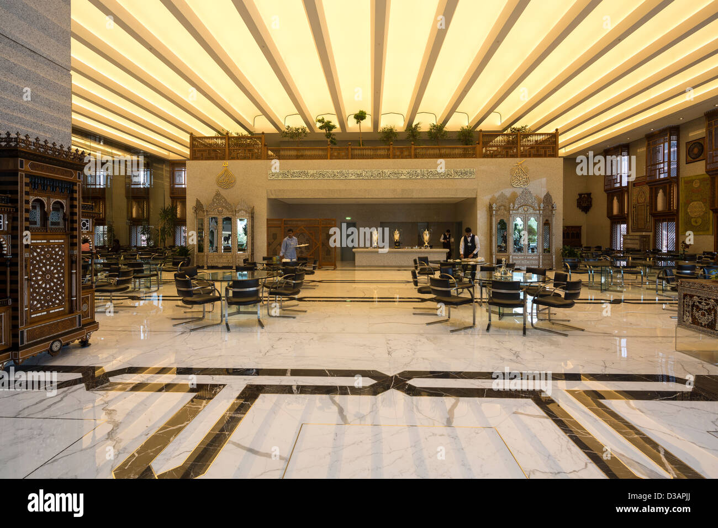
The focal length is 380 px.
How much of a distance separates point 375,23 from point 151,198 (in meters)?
15.8

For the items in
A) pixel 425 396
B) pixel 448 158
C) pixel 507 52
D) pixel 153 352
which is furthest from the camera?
pixel 448 158

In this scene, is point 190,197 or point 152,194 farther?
point 152,194

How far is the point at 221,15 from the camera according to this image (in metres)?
8.78

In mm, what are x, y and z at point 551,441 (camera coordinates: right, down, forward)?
(1135, 1047, 2221)

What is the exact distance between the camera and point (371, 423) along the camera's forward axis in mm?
2443

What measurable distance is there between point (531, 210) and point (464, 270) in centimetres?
687

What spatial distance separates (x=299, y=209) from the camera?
18328mm

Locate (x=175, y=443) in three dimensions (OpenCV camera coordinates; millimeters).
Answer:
(-1068, 1046, 2191)

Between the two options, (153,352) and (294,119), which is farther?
(294,119)

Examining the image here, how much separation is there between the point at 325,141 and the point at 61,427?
1787 cm

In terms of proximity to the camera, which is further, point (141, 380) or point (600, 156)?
point (600, 156)

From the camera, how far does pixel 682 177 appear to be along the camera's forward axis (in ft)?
44.0

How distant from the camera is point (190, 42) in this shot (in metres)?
9.84

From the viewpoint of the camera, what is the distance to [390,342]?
4465 millimetres

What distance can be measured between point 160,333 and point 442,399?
3.76 meters

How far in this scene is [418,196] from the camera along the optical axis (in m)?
13.4

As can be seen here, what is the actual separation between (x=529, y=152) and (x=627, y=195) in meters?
6.77

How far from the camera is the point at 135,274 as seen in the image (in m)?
7.83

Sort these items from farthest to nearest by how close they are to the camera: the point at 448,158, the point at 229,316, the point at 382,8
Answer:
1. the point at 448,158
2. the point at 382,8
3. the point at 229,316

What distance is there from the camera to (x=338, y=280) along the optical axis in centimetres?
1067

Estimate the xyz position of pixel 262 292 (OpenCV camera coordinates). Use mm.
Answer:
(-1824, 538, 7129)
